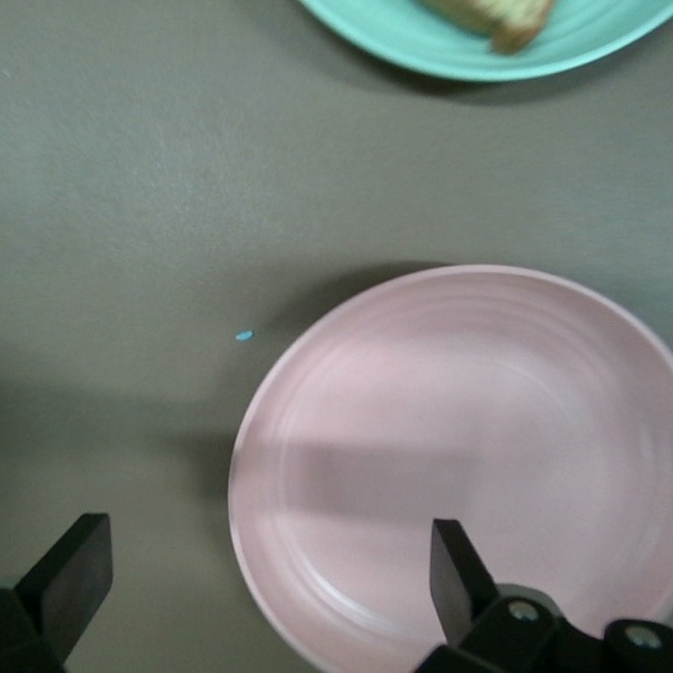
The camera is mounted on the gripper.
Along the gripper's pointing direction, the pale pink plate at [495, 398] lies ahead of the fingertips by 78 millimeters.
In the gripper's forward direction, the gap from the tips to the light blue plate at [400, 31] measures 53 millimeters.
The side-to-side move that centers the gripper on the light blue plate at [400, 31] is 45 millimeters right.
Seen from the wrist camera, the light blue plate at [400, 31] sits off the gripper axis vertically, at 174 millimeters up.
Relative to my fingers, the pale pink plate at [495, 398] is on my right.
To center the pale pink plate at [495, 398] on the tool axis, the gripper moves 94 millimeters right and 31 millimeters up.
